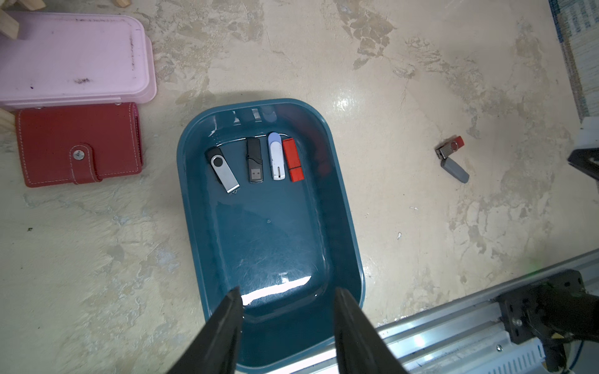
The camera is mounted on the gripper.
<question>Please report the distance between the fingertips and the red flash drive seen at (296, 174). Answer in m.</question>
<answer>~0.195 m</answer>
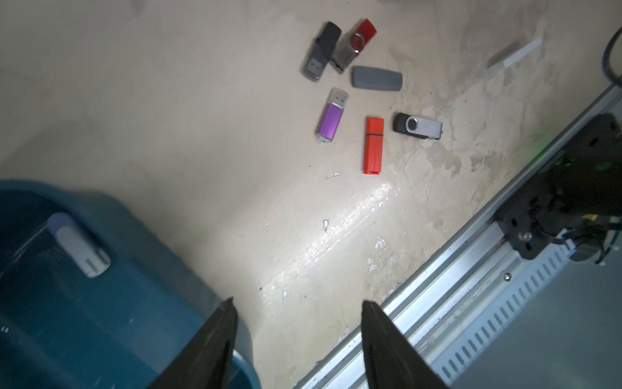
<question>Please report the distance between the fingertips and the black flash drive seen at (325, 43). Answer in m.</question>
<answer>~0.220 m</answer>
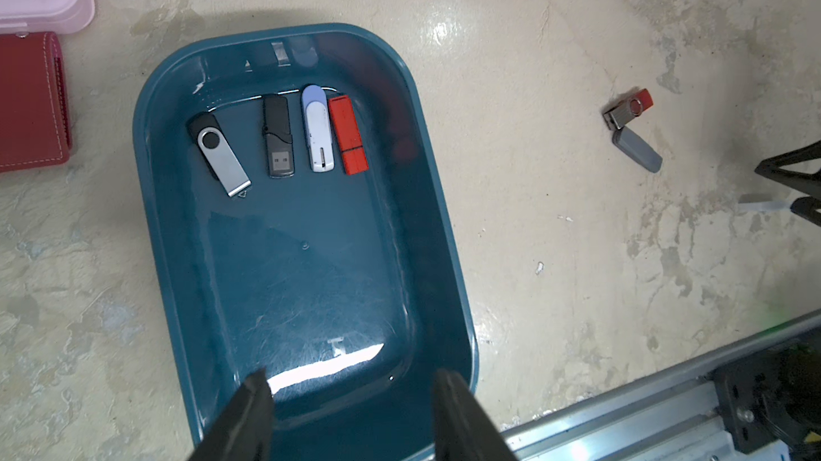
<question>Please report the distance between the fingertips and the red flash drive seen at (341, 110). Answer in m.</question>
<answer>~0.210 m</answer>
